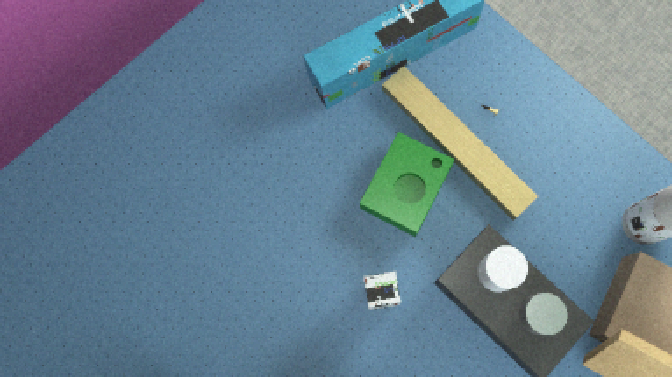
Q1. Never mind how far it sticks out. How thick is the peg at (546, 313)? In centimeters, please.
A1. 3.7 centimetres

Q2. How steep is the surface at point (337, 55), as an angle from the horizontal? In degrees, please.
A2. 0°

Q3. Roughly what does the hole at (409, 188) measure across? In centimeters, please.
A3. 3.3 centimetres

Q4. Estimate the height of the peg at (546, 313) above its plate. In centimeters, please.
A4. 2.9 centimetres

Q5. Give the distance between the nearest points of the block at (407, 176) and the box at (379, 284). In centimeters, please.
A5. 4.7 centimetres

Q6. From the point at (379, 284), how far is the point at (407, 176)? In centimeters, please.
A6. 12.9 centimetres

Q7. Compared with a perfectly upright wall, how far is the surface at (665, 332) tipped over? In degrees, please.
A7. 90°

